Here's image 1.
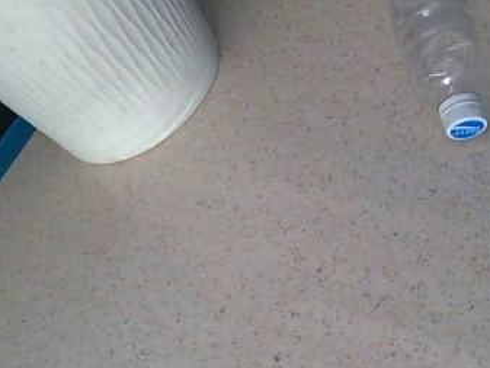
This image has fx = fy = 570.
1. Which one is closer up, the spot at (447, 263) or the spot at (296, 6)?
spot at (447, 263)
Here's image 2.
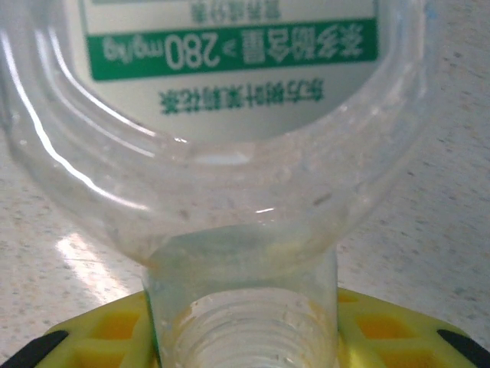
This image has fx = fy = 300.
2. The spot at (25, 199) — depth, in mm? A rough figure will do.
227
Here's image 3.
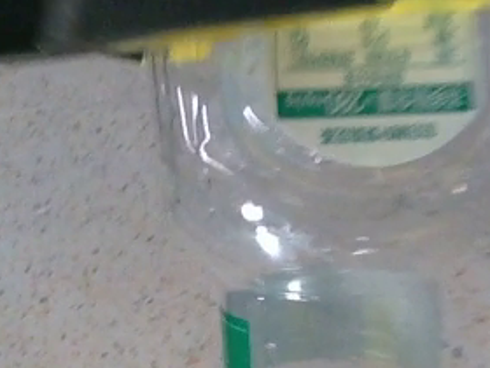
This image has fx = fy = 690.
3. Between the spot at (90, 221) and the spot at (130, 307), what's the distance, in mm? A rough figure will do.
54
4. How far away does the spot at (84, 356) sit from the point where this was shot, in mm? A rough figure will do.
325
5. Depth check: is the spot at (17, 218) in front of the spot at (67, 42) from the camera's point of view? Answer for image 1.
no
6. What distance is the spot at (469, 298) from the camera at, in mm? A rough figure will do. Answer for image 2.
188
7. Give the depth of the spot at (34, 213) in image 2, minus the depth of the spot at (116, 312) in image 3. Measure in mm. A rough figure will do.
-106
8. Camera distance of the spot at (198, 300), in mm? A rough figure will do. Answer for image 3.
320
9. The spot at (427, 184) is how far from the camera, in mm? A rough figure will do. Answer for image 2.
202
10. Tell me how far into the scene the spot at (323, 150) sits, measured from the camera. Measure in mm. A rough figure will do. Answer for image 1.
502
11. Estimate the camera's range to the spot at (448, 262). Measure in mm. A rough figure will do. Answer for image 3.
291
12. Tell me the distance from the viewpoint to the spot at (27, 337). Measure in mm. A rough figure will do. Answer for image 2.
208
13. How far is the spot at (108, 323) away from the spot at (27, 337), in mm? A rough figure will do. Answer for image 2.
199
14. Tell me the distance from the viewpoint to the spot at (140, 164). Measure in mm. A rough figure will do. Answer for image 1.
602
